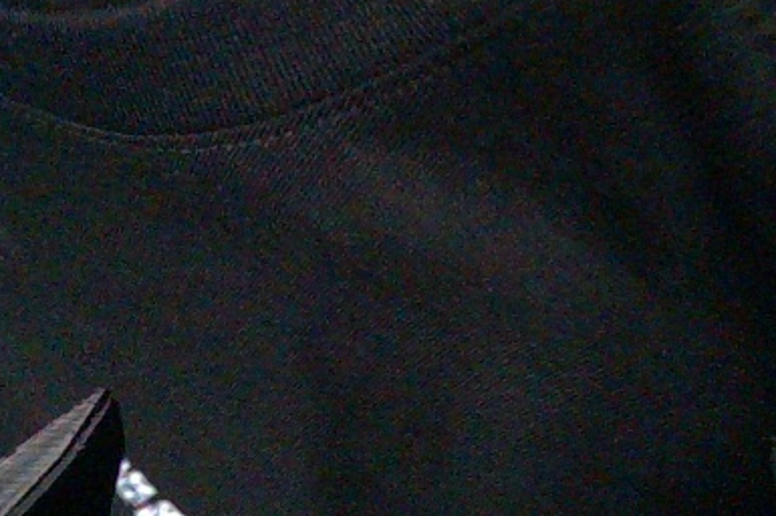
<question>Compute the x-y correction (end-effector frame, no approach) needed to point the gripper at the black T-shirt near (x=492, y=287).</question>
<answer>right 0.8 centimeters / up 0.8 centimeters</answer>
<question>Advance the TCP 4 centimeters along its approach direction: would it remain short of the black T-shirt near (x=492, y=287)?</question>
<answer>no</answer>
